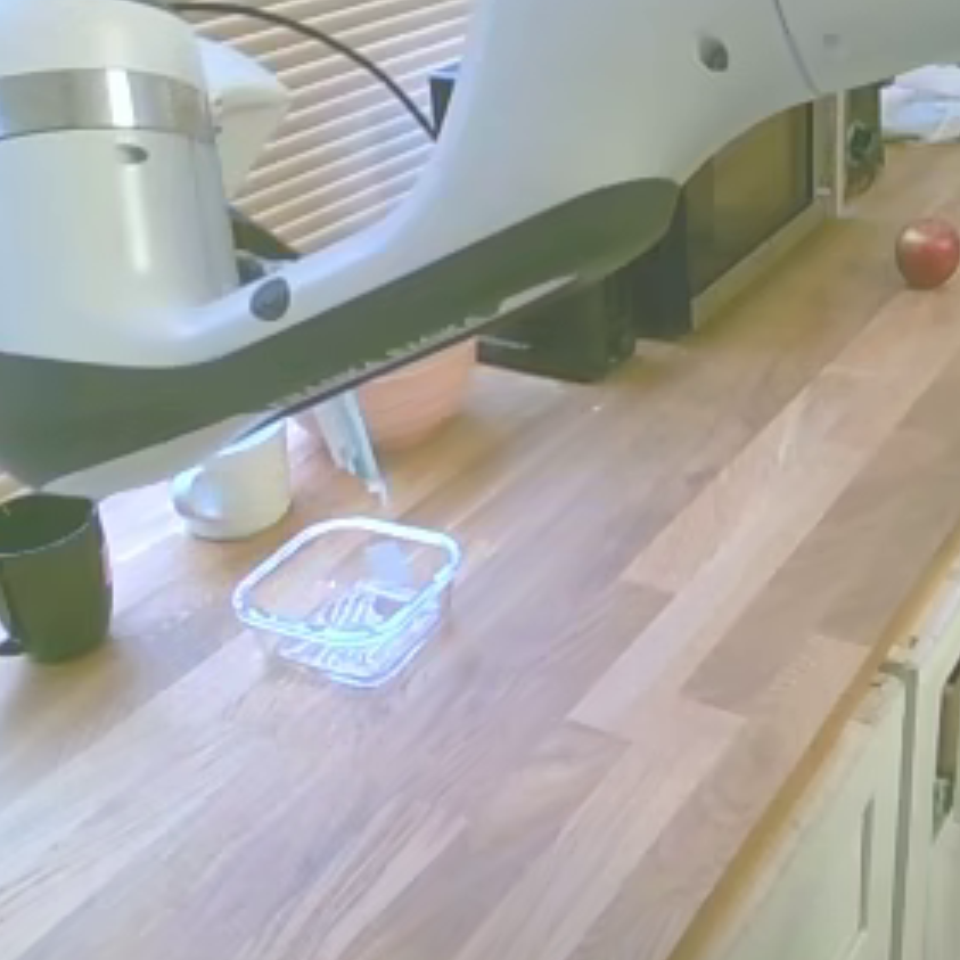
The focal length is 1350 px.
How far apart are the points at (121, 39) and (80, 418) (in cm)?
12.7
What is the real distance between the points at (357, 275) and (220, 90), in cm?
23.3
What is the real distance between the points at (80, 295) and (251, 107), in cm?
22.3
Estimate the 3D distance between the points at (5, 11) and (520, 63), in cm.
19.0
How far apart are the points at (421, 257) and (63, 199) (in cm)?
13.0
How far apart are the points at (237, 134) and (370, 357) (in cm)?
26.8
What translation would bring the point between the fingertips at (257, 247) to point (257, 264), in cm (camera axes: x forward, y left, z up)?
-1.2, -0.3, -1.1
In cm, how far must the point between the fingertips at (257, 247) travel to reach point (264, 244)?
2.4
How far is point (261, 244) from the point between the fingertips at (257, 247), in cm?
2.6
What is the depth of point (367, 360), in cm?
42.1
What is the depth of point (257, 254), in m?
0.744
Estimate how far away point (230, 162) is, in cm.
64.9
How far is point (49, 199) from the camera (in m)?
0.435
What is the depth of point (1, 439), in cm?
44.4
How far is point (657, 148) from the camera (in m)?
0.379
